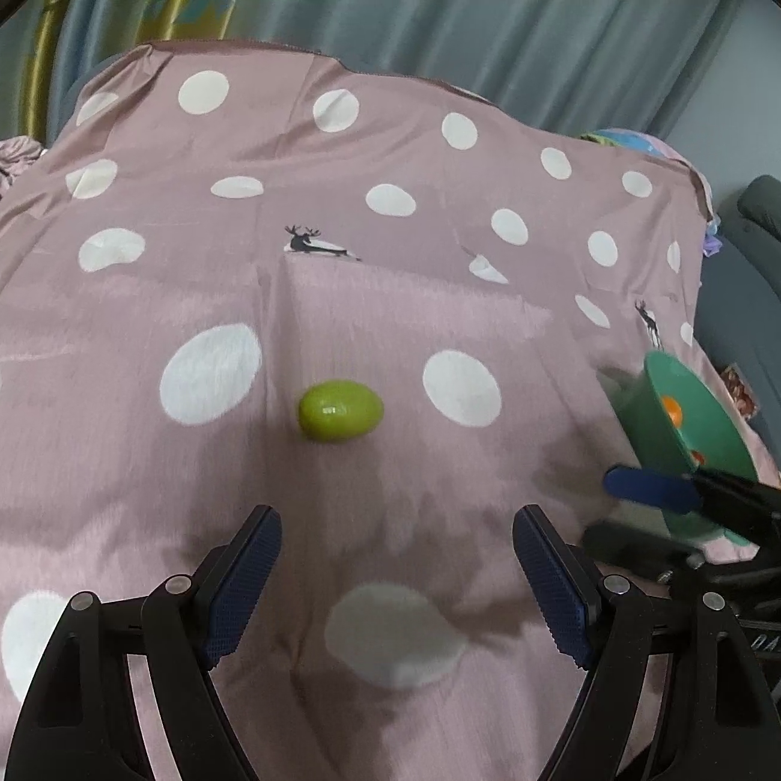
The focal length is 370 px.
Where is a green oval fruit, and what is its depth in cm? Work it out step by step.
Position in the image: (341, 410)
Edge pixels: (297, 411), (384, 411)
Span in the image = 384 − 297 = 87 px
True span ≈ 5.0 cm
Depth = focal length × true span / span in the image = 370 × 5.0 / 87 = 21.3 cm
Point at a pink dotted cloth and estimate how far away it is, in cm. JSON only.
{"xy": [403, 313], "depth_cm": 29.3}
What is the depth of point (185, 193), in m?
0.321
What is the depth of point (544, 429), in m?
0.277
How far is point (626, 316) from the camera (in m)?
0.539
